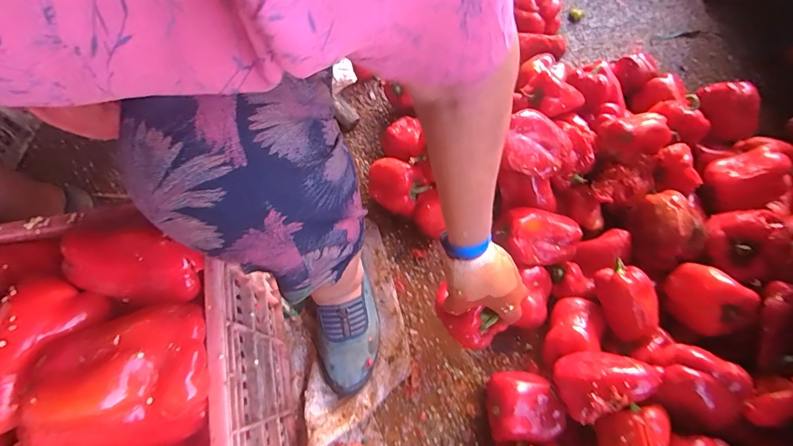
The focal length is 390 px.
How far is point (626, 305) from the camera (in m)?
0.544
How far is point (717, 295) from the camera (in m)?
0.522
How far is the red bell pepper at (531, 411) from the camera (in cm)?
57.0
